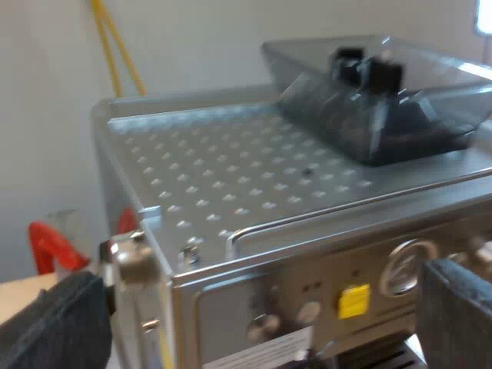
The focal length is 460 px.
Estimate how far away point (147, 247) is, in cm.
25.6
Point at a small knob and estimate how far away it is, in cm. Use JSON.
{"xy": [265, 326], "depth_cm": 26.0}
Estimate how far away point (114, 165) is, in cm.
31.9
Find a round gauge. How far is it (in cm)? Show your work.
Position in the image: (403, 269)
Edges: (384, 295), (424, 241)
Size in the image = √((424 − 384)² + (295 − 241)²) = 67 px
Physical size ≈ 4.3 cm
Depth = focal length × physical size ÷ size in the image = 460 × 4.3 ÷ 67 = 29.5 cm
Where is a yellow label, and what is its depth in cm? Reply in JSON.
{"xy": [354, 301], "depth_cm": 28.1}
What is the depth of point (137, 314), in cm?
35.6
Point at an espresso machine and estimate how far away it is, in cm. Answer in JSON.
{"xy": [231, 192], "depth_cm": 29.3}
